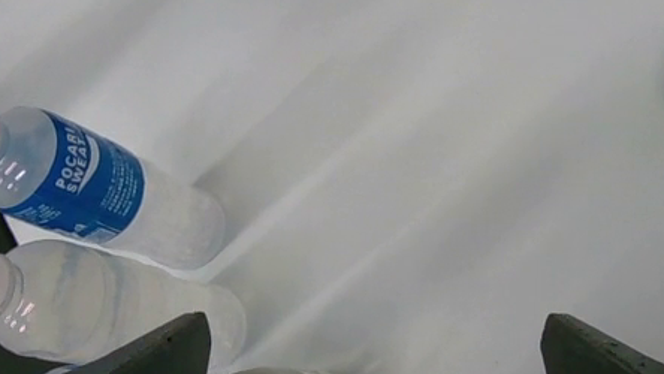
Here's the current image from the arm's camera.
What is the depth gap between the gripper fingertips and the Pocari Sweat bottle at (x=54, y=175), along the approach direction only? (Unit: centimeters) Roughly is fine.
~14 cm
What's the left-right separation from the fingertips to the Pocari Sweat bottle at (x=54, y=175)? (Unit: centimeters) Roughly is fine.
17 cm to the left
